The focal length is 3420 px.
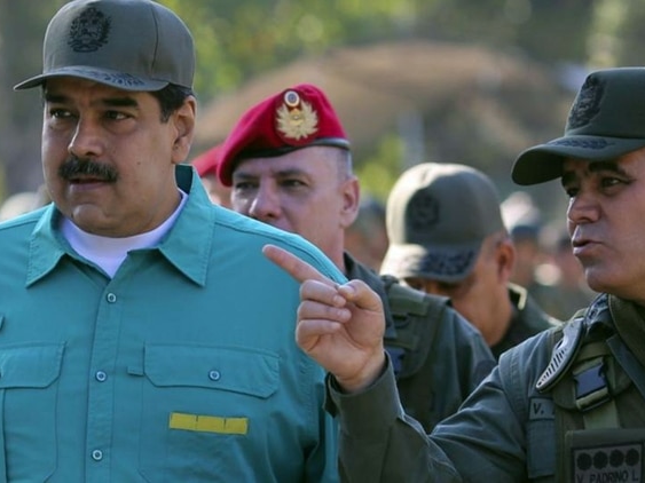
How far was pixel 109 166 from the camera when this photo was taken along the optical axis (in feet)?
30.4

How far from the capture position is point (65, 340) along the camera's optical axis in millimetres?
9118

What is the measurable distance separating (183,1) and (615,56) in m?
18.1

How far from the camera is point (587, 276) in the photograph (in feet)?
30.5

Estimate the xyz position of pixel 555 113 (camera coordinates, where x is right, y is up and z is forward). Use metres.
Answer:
(3.51, 1.93, 51.62)

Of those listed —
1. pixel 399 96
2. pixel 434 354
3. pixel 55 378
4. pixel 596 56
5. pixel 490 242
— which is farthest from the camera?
pixel 596 56

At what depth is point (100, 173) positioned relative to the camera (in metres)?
9.26

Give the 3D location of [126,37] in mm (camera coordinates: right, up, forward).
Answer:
(-533, 557, 9305)

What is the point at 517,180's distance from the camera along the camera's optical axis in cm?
982

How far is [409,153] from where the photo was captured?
49468 millimetres

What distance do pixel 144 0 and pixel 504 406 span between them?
59.6 inches

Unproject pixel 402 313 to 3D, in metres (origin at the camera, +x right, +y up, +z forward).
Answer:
(0.31, -0.28, 13.21)

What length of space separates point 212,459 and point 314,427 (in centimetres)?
39

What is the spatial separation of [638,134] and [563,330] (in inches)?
27.9

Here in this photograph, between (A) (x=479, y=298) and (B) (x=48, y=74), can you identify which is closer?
(B) (x=48, y=74)

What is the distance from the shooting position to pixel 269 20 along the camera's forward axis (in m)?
67.3

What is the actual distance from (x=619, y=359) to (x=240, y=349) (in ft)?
3.43

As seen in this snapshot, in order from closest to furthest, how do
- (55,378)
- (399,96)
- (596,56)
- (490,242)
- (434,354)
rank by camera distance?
(55,378) < (434,354) < (490,242) < (399,96) < (596,56)

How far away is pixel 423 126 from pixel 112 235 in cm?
4248

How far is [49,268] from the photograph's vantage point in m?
9.34

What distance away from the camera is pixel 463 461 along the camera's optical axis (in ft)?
30.4

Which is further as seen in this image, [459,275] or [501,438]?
[459,275]

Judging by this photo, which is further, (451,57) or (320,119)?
(451,57)
